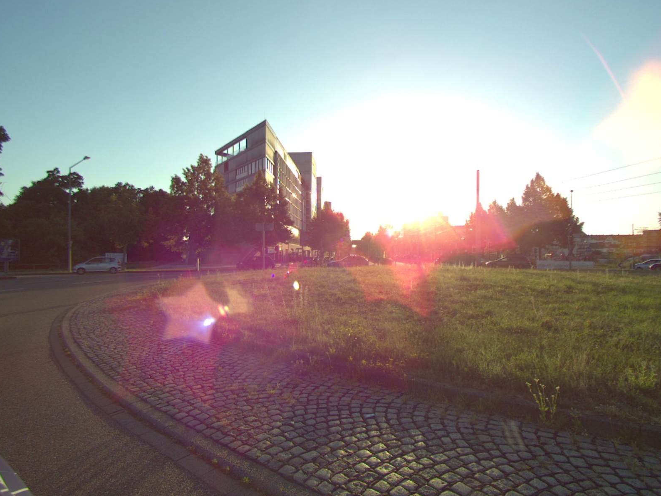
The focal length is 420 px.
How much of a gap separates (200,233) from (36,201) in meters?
30.9

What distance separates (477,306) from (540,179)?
69390 mm

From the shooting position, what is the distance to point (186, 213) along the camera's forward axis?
1856 inches

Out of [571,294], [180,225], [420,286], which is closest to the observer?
[571,294]

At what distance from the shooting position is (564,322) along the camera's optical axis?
7.00 metres

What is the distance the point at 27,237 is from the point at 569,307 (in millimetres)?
59165

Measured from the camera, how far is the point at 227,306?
30.2 feet

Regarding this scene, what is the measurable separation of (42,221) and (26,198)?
1603 centimetres

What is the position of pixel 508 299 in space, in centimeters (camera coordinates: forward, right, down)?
(1005, 422, 119)

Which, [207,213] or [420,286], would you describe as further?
[207,213]

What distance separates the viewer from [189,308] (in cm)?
935

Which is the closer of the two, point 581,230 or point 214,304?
point 214,304

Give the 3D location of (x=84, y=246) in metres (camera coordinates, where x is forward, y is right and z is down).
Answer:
(62.63, -37.45, -0.19)

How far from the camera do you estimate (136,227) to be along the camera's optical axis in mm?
42963

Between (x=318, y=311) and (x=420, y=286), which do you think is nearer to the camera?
(x=318, y=311)

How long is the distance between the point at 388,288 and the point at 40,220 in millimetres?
62674

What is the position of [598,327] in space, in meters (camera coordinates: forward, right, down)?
(6.49, 4.06, 1.18)

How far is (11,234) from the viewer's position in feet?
155

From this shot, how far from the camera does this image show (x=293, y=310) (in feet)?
29.5

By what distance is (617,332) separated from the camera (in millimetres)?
6220

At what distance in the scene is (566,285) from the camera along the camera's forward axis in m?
12.8

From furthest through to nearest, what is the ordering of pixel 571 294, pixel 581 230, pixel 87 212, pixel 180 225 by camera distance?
pixel 87 212 → pixel 581 230 → pixel 180 225 → pixel 571 294

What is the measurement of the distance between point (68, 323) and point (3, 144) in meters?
45.3
